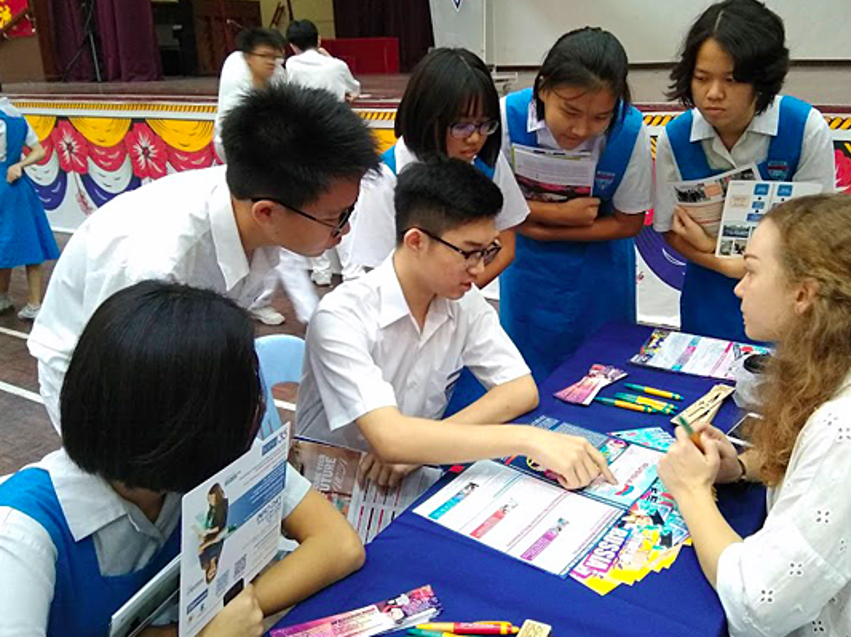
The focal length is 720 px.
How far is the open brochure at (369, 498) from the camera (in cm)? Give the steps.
Endpoints: (294, 439), (379, 534)
Actual size ≈ 24.6 cm
Size in pixels = sqrt((379 - 294)^2 + (534 - 439)^2) = 127 px
Distance = focal length * actual size / size in pixels = 720 * 24.6 / 127 = 139.5 cm
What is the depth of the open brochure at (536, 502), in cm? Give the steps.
Endpoints: (414, 513), (658, 452)
Actual size ≈ 40.1 cm
Size in pixels = sqrt((658 - 414)^2 + (513 - 452)^2) = 252 px
Distance = focal length * actual size / size in pixels = 720 * 40.1 / 252 = 114.6 cm
